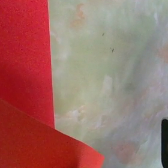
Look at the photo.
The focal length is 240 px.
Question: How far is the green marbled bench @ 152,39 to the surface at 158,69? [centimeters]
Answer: 4.0 cm

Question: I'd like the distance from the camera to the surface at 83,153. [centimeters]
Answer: 8.8 cm

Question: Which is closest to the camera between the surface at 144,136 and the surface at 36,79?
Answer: The surface at 36,79

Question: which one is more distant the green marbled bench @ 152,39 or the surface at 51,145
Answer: The green marbled bench @ 152,39

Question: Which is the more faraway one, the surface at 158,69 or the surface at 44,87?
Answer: The surface at 158,69

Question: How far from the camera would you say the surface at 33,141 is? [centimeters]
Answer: 7.7 cm

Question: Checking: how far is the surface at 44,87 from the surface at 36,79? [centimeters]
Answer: 0.7 cm

